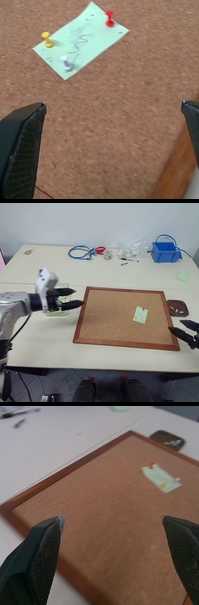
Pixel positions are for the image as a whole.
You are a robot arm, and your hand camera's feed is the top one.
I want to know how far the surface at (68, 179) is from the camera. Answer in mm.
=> 176 millimetres
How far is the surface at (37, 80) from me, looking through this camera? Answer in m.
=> 0.217 metres
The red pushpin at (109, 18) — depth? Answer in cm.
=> 23.4 centimetres
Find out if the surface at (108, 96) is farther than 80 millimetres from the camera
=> Yes
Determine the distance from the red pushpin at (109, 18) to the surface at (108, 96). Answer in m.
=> 0.078 metres
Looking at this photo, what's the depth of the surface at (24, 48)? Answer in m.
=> 0.237 metres
